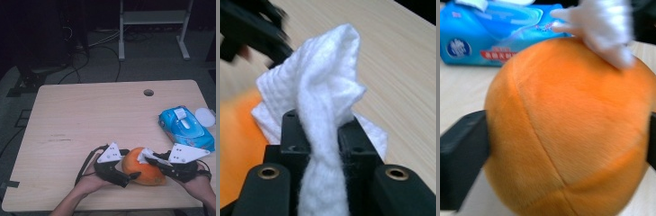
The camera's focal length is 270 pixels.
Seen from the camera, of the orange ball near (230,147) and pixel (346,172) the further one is the orange ball near (230,147).
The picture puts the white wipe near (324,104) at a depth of 8.9 cm.
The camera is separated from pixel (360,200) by 7.9 cm.
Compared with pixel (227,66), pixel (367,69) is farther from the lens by 7.0 cm.
